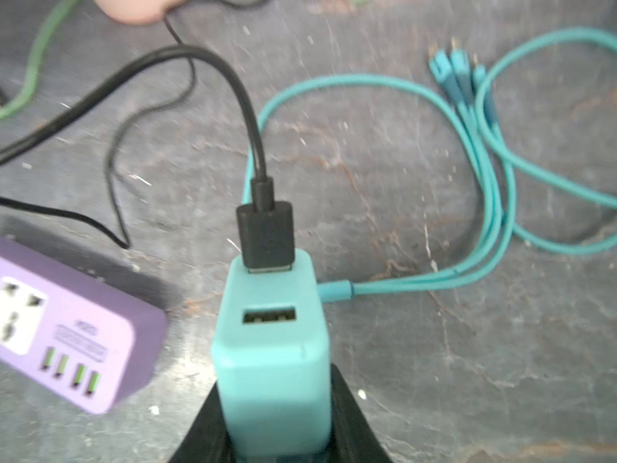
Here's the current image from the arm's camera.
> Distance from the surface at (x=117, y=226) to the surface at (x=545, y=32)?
Roughly 28.8 cm.
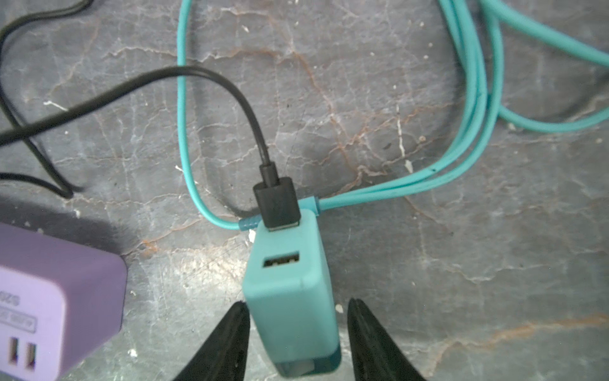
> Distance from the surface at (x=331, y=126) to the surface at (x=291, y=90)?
Roughly 2.6 cm.
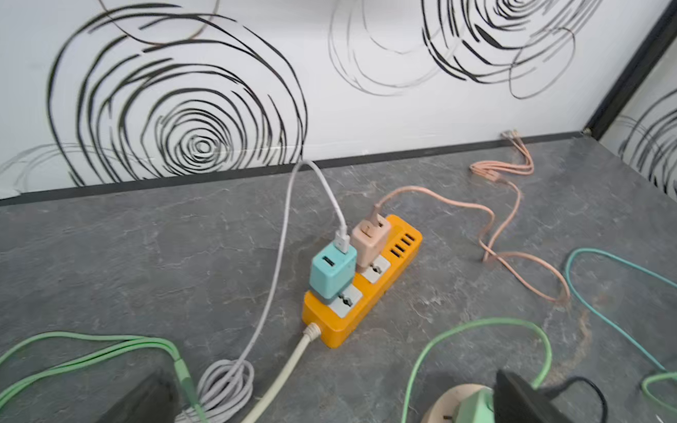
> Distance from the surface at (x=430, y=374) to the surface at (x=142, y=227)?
Roughly 34.4 cm.
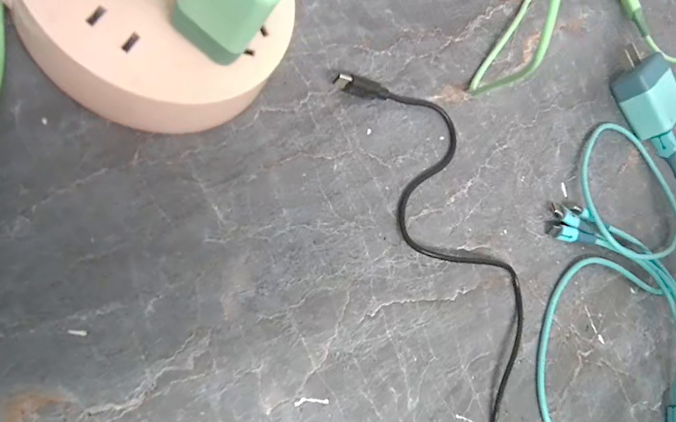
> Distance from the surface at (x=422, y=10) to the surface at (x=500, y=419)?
Roughly 21.4 cm.
